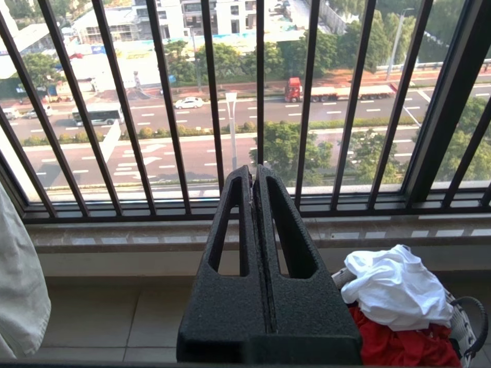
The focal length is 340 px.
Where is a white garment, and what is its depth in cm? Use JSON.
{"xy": [398, 291], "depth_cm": 80.8}
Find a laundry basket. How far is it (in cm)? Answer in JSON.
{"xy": [472, 342], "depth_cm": 78.6}
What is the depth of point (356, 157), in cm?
106.9
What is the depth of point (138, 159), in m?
1.048
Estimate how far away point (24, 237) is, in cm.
73.8
